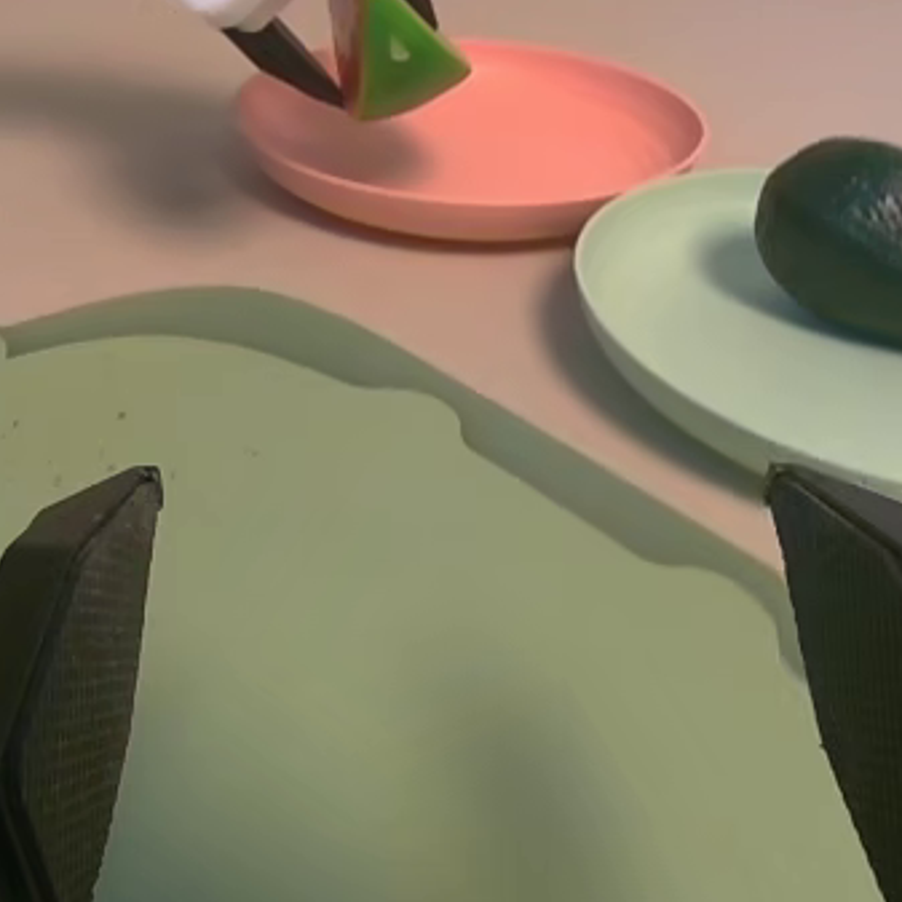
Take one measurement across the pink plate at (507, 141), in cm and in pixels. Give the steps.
True size ≈ 18.4 cm
Edge pixels: (250, 141), (702, 141)
Size in the image = 702 − 250 = 452 px
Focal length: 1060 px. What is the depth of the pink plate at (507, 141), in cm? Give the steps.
Distance from the camera = focal length × true size / size in the image = 1060 × 18.4 / 452 = 43.2 cm
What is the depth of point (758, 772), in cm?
21.8
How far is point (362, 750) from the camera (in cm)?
21.8
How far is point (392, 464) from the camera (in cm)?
29.3
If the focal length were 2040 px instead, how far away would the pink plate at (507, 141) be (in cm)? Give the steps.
Distance from the camera = focal length × true size / size in the image = 2040 × 18.4 / 452 = 83.0 cm
